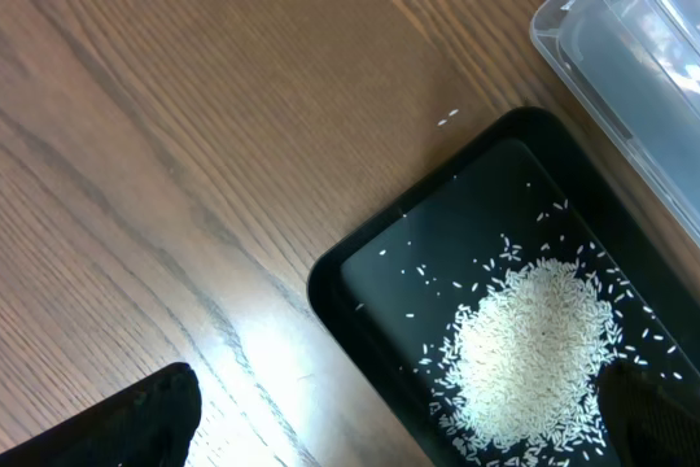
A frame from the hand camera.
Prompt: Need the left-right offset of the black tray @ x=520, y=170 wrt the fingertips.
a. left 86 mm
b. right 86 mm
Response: b

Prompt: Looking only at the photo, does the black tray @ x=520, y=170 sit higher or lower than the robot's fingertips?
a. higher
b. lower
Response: a

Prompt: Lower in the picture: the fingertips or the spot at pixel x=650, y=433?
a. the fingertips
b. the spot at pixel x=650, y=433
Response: b

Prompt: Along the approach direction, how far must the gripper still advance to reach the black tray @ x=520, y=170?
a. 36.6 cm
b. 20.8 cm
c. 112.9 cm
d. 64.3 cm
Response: b

